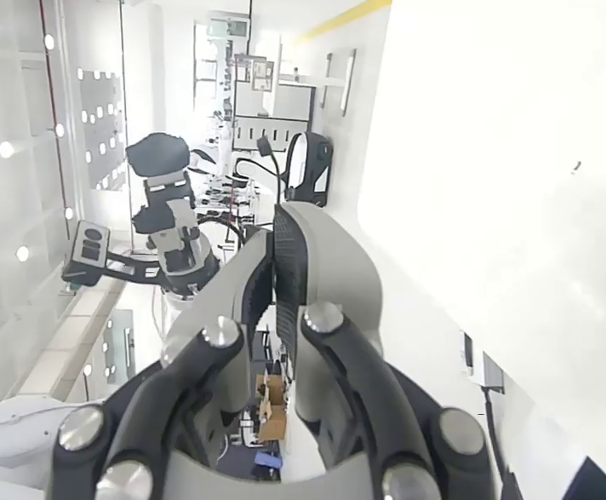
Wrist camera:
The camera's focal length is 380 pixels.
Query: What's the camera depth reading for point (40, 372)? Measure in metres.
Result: 5.94 m
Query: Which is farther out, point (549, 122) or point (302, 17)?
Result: Point (302, 17)
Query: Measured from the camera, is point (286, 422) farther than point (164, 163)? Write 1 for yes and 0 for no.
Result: 1
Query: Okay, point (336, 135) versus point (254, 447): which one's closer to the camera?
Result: Point (336, 135)
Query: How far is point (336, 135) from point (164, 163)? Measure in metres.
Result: 2.92 m
